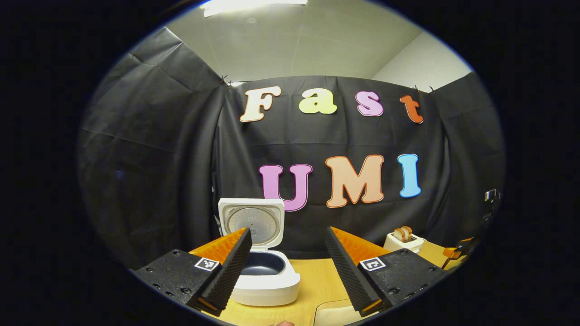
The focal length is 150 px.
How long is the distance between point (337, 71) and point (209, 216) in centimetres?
272.4

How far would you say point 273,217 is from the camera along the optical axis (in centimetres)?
50.0

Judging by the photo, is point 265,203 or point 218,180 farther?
point 218,180

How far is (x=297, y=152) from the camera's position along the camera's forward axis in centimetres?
83.8

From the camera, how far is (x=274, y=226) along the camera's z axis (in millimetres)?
504

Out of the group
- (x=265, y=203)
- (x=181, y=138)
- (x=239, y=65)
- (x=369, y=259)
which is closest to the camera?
(x=369, y=259)

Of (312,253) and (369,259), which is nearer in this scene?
(369,259)

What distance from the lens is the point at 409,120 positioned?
0.723 m

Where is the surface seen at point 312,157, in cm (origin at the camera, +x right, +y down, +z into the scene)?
(12.8, -4.9, 81.5)

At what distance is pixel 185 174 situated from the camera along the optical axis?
2.041 ft

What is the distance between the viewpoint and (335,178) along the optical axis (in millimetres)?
774

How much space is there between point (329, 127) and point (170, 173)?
0.909 metres

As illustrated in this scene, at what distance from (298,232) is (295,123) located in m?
0.757

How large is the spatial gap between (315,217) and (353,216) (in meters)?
0.223

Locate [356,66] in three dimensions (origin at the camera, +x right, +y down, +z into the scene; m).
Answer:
(1.112, -1.875, 1.687)

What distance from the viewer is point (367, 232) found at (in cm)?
68.9

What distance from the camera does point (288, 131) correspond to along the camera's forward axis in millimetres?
871

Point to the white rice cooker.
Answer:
(267, 276)
